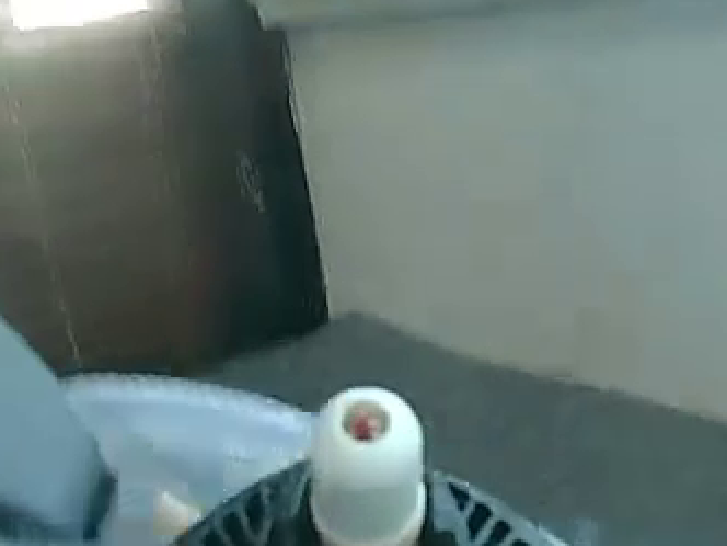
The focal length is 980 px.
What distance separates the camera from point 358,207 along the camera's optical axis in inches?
29.66

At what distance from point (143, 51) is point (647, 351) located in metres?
0.431

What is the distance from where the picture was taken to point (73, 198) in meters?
0.731

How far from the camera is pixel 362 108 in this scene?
71.8 centimetres

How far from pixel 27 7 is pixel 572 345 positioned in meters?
0.433

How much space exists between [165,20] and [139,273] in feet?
0.621

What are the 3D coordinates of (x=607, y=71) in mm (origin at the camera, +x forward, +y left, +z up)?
(532, -132, 109)

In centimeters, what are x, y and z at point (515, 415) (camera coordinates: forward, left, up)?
(61.7, -9.6, -9.0)

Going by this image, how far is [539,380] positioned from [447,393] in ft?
0.209

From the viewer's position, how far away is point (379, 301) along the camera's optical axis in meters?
0.766

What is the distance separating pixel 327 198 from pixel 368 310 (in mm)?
95

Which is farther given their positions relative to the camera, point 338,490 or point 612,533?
point 612,533

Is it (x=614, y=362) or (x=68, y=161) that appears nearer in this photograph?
(x=614, y=362)

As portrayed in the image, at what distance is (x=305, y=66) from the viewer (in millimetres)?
765

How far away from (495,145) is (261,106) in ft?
0.816

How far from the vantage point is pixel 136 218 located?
759 millimetres

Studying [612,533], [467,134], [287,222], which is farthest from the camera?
[287,222]

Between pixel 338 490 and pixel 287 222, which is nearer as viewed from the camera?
pixel 338 490

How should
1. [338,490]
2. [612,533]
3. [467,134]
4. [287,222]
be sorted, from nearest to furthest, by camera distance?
[338,490], [612,533], [467,134], [287,222]

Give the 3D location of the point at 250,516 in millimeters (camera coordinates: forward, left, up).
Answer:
(119, 14, -29)

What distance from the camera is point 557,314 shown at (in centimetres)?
60.6

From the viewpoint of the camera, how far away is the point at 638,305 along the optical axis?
0.552 meters

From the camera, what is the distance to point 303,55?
2.497 ft
